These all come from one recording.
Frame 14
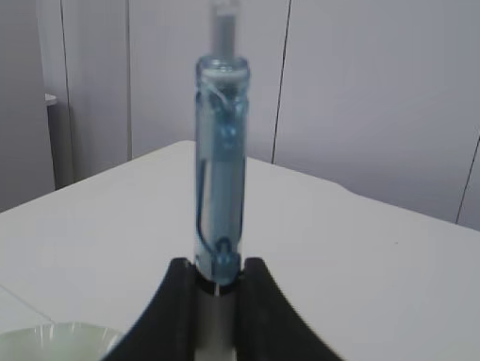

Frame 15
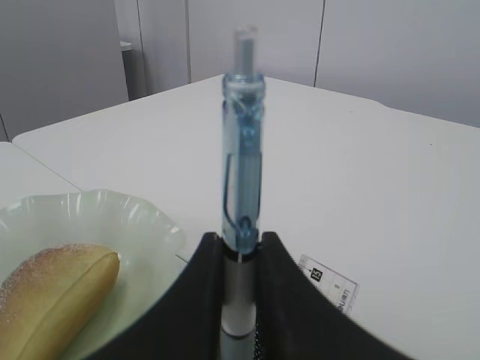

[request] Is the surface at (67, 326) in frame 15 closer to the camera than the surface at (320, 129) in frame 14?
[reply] Yes
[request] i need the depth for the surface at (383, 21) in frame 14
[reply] 87.4 cm
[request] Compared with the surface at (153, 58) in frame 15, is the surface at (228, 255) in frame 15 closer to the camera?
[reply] Yes
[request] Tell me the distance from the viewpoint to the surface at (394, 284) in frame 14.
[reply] 65.9 cm
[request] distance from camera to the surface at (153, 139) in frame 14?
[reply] 128.6 cm
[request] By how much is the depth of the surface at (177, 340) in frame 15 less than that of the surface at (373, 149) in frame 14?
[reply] 89.7 cm
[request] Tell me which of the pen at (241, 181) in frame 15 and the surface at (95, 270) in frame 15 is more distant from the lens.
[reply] The surface at (95, 270) in frame 15
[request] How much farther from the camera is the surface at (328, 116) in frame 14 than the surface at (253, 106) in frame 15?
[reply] 89.8 cm
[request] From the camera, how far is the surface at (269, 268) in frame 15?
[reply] 9.3 cm
